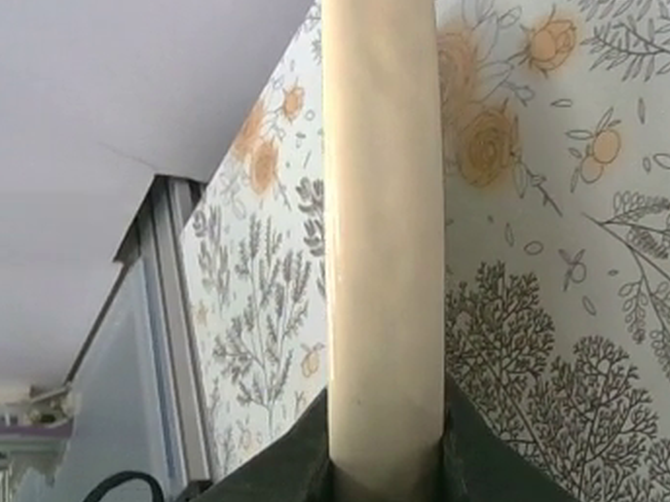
Estimate the real-world distance between the point at x=641, y=76 and the point at x=108, y=376. -> 47.6 centimeters
If you stretched a string from the point at x=550, y=63 straight to the point at x=2, y=423, how long would it be? -> 57.6 centimeters
Depth estimate for the point at x=606, y=411, please. -> 19.9 centimeters
Give me the direct distance from the point at x=374, y=176 to the point at x=606, y=411. -> 13.3 centimeters
What's the z-distance of the point at x=550, y=63 from the camera? -> 23.9 centimeters
Of the point at x=454, y=288 and the point at x=641, y=76, which sits deeper in the scene? -> the point at x=454, y=288
At what distance from the camera does the point at x=108, y=376 appear? -> 58.4 centimeters
